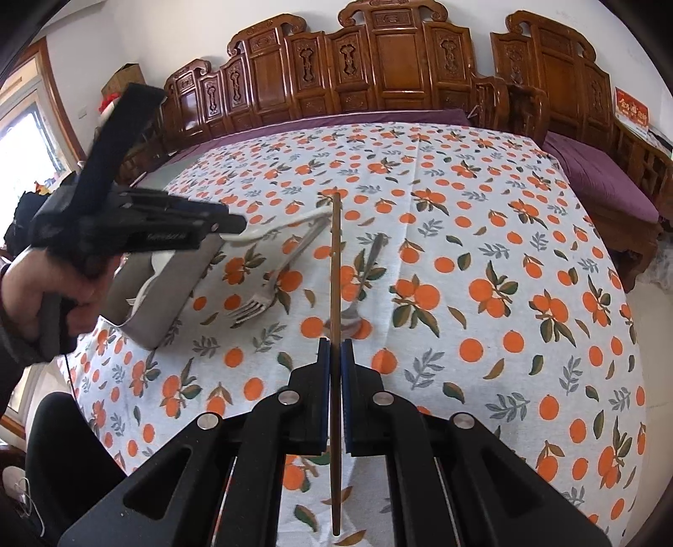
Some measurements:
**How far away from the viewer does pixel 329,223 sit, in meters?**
Its depth is about 0.319 m.

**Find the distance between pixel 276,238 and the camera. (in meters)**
I'd say 0.323 m.

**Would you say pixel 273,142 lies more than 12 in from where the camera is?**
Yes.

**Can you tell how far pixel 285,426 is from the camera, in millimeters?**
The camera is 70 mm from pixel 285,426.

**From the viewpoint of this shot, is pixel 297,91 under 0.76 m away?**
No.

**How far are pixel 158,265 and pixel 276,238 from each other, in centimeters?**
roughly 19.3 cm

